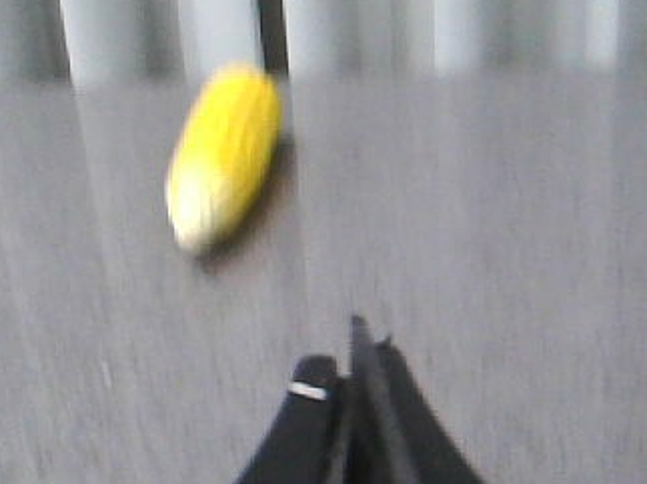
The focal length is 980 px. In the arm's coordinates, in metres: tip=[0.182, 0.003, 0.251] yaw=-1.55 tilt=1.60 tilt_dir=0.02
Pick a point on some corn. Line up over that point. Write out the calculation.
Corn: at (225, 149)
Going straight down, the gripper lands: below the picture
Gap right in the picture: about -0.074 m
Gap up in the picture: about 0.382 m
Picture right, in the arm's axes = (cos(yaw), sin(yaw)) = (cos(-1.55), sin(-1.55)) = (0.021, -1.000)
Picture up, in the arm's axes = (-sin(yaw), cos(yaw)) = (1.000, 0.021)
Move = gap right * picture right + gap up * picture up = -0.074 * (0.021, -1.000) + 0.382 * (1.000, 0.021) = (0.380, 0.082) m
New position = tip + move = (0.182, 0.003) + (0.380, 0.082) = (0.562, 0.085) m
Length of the move = sqrt(0.380^2 + 0.082^2) = 0.389 m
Lined up already (within 0.02 m)? 0.389 >= 0.02, so no
